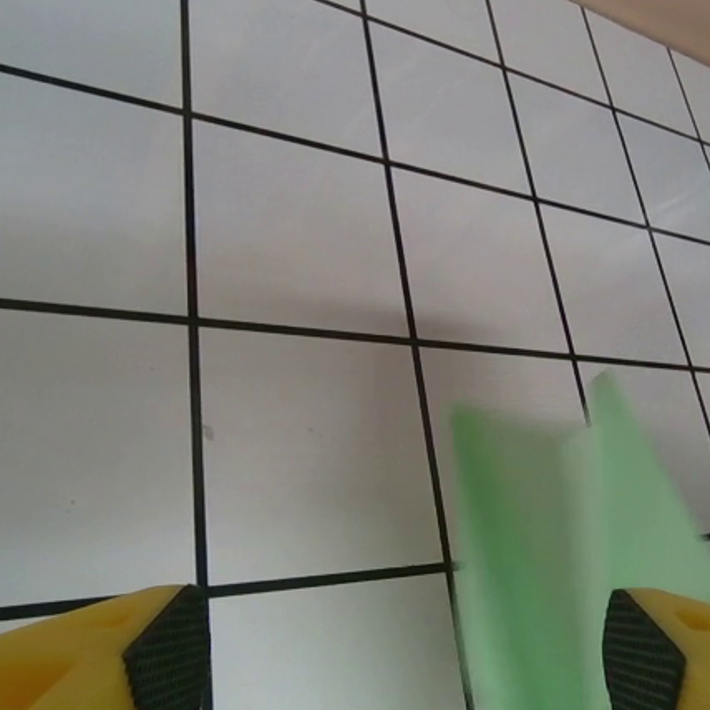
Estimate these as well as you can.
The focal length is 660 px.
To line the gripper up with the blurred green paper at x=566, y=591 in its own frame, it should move 0.07 m to the right and 0.14 m down.
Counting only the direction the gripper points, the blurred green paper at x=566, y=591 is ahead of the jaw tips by 0.15 m.
